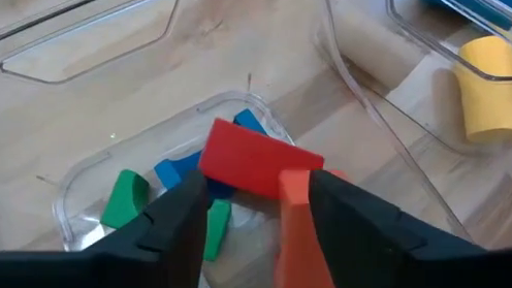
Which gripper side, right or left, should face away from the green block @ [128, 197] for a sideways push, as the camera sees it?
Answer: right
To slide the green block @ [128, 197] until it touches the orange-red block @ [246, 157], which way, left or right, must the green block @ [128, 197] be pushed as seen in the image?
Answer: right
